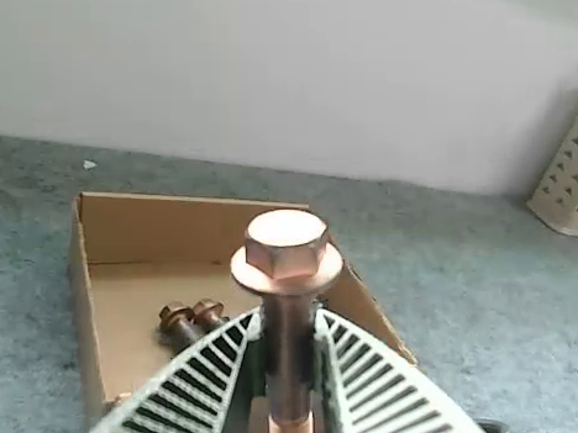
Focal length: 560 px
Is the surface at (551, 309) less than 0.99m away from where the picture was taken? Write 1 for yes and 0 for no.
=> 1
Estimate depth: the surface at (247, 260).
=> It's roughly 11.2cm from the lens.
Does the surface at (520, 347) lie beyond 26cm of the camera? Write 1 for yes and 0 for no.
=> 1
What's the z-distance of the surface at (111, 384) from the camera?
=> Looks like 27.7cm.
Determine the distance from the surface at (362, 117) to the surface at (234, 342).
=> It's about 43.9cm.
